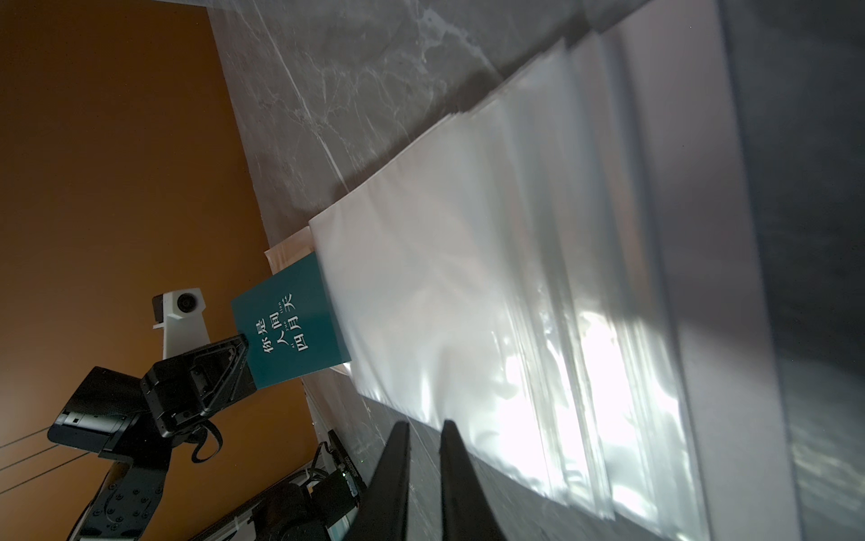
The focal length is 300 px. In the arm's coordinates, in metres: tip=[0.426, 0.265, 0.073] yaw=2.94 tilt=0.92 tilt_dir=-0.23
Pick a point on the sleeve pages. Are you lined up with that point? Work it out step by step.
Sleeve pages: at (468, 290)
Where the gripper would land, going straight down: (521, 367)
Offset right in the picture ≈ -0.029 m
Offset up in the picture ≈ 0.021 m
Picture right, in the arm's axes = (cos(yaw), sin(yaw)) = (cos(2.94), sin(2.94)) = (-0.980, 0.200)
Picture up, in the arm's axes = (-sin(yaw), cos(yaw)) = (-0.200, -0.980)
Move = offset right × picture right + offset up × picture up = -0.029 × (-0.980, 0.200) + 0.021 × (-0.200, -0.980) = (0.024, -0.026) m
Target = tip + move = (0.426, 0.265) + (0.024, -0.026) = (0.450, 0.239) m
Length of the move = √(0.024² + (-0.026)²) = 0.035 m
Lined up (within 0.02 m)? 0.035 ≥ 0.02, so no
